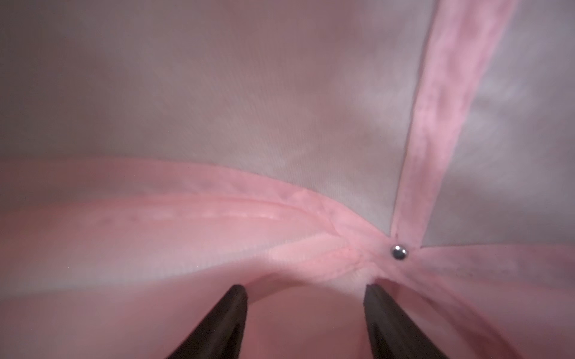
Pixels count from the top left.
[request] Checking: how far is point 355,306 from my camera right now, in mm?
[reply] 128 mm
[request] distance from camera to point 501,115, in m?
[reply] 0.059 m
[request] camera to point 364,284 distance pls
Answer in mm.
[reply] 129 mm
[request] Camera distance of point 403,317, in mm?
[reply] 72 mm
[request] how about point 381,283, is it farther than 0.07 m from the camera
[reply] Yes
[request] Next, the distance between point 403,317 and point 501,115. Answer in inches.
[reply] 2.7 in
